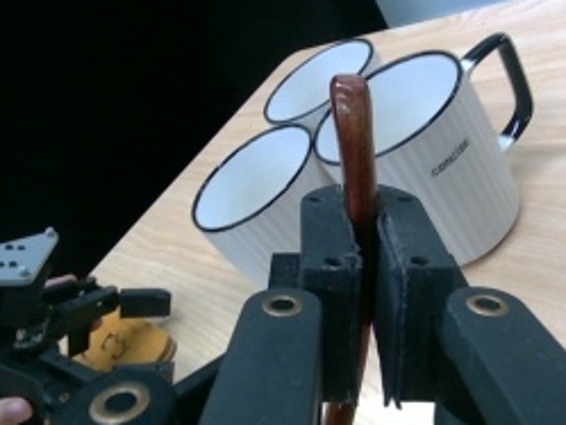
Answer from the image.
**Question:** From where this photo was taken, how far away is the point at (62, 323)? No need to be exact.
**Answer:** Around 365 millimetres

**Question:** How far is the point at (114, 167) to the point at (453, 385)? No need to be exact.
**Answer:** Around 1435 millimetres

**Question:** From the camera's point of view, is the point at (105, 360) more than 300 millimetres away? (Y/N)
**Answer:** Y

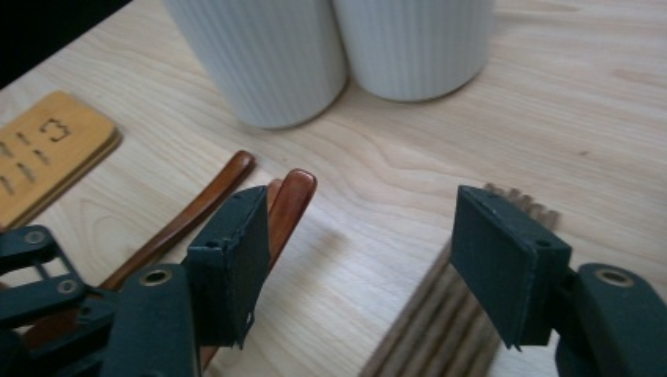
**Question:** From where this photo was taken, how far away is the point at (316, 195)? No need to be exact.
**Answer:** Around 185 millimetres

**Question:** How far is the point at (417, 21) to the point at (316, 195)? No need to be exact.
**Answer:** Around 99 millimetres

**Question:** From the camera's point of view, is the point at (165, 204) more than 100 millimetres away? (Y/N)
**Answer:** Y

